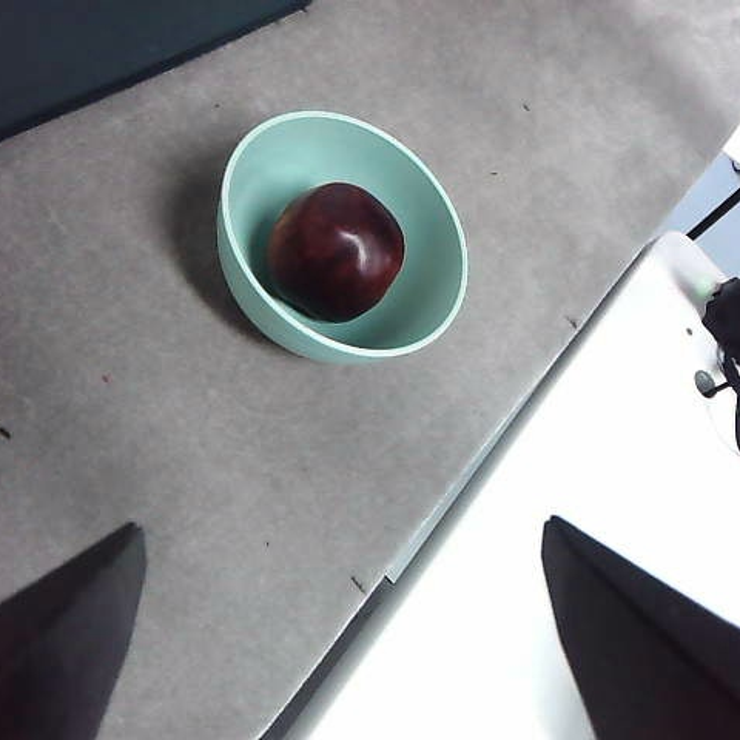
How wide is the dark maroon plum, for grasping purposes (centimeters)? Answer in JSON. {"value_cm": 5.7}
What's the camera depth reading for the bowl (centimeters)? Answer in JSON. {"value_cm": 34.1}
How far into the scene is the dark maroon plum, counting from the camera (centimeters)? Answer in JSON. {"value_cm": 29.8}
